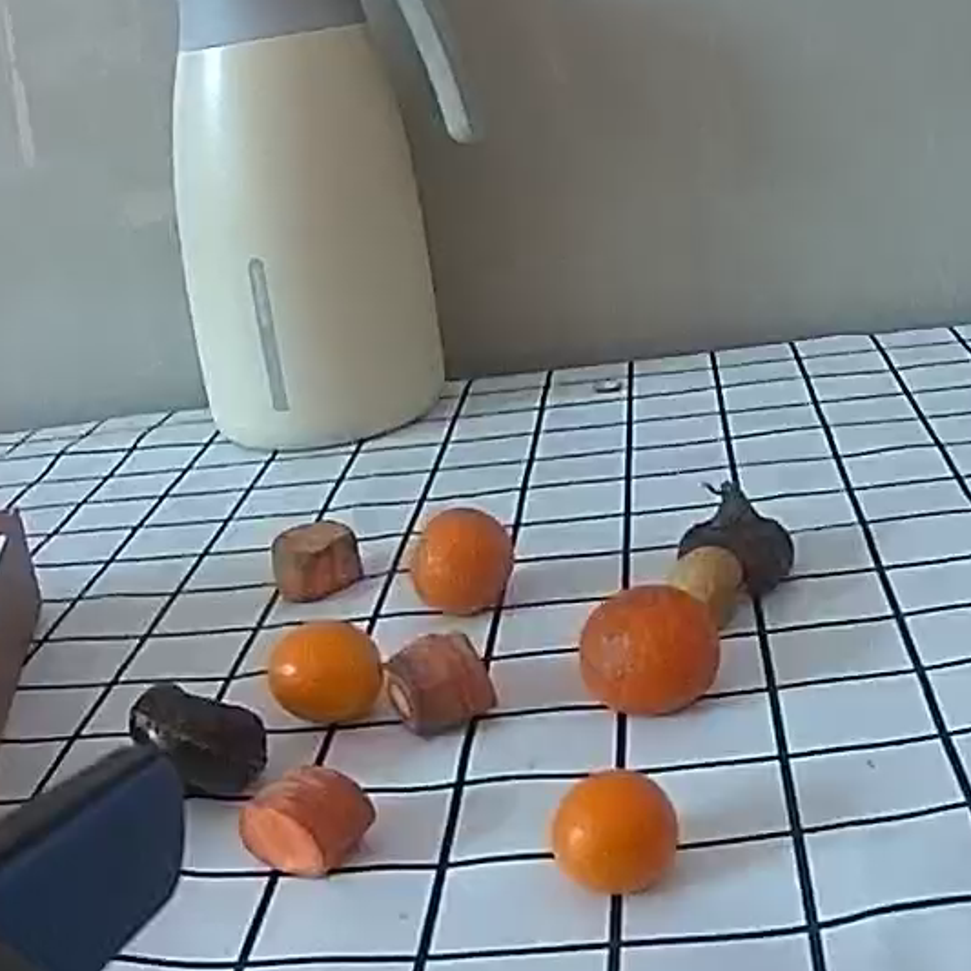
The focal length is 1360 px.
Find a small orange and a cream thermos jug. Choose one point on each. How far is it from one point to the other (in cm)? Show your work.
Small orange: at (616, 829), depth ≈ 31.2 cm
Cream thermos jug: at (301, 237), depth ≈ 65.3 cm
Difference across the image ≈ 25.0 cm
Depth difference = 65.3 - 31.2 = 34.1 cm
Distance = √(difference across the image² + depth difference²) = √(25.0² + 34.1²) = 42.3 cm
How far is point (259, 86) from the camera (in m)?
0.634
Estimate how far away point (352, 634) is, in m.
0.416
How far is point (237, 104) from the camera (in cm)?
63.7
